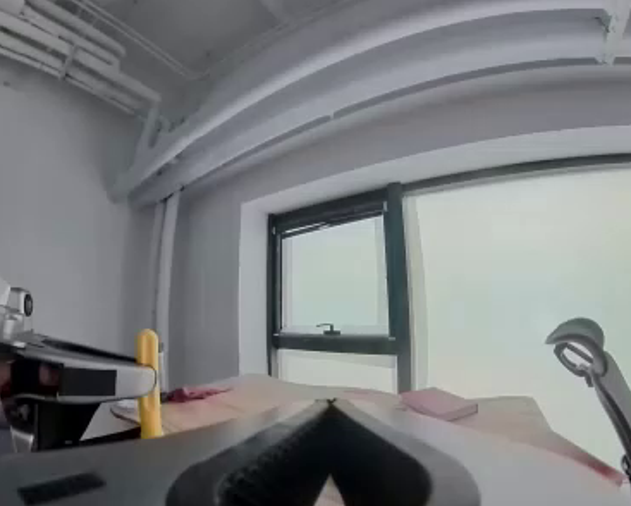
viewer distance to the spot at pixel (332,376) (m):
1.48
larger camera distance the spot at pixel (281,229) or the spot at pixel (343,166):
spot at pixel (281,229)
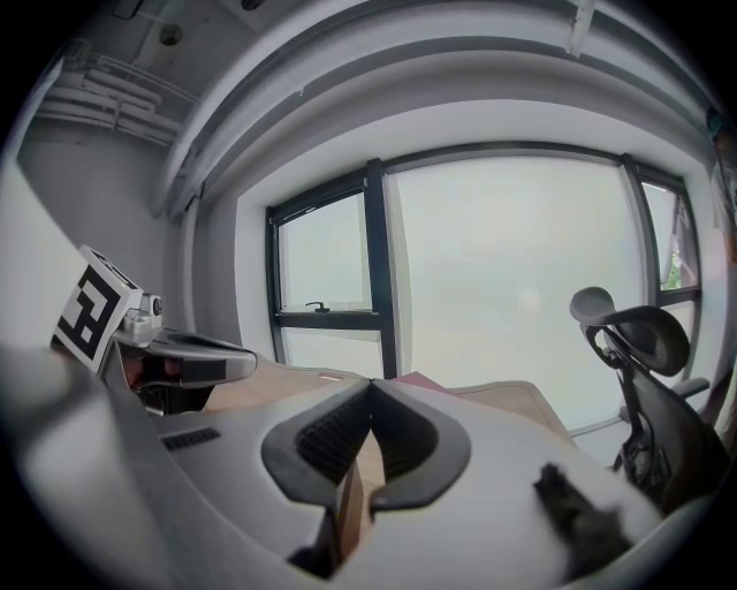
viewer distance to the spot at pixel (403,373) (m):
0.92
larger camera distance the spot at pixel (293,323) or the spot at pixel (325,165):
spot at pixel (293,323)
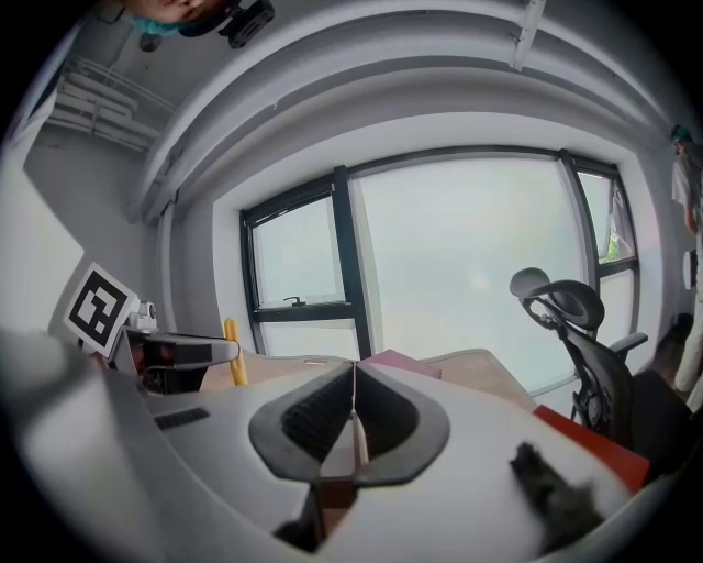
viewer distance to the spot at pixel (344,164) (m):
0.91
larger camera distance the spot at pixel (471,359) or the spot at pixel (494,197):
spot at pixel (494,197)
